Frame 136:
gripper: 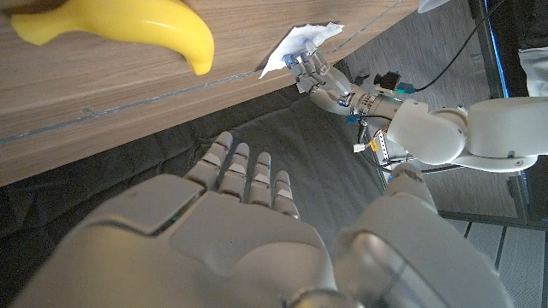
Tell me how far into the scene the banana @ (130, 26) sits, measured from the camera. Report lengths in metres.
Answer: Somewhere near 0.133 m.
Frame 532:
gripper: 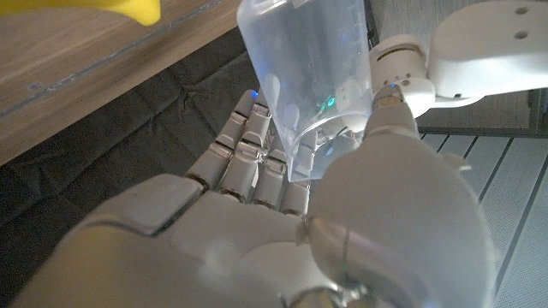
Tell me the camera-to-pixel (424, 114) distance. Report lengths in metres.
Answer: That's 1.986 m.
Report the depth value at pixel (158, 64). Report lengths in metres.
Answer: Its depth is about 0.462 m.
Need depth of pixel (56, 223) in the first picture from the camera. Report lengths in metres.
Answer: Around 0.454 m.
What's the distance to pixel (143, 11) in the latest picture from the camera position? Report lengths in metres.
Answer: The depth is 0.159 m.
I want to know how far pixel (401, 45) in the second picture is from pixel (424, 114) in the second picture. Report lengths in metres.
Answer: The distance is about 2.258 m.
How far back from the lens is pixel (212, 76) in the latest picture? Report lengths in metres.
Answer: Roughly 0.595 m from the viewpoint.
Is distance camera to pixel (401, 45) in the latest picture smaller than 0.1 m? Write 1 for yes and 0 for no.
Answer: 0
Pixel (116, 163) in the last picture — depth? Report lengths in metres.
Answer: Somewhere near 0.517 m.
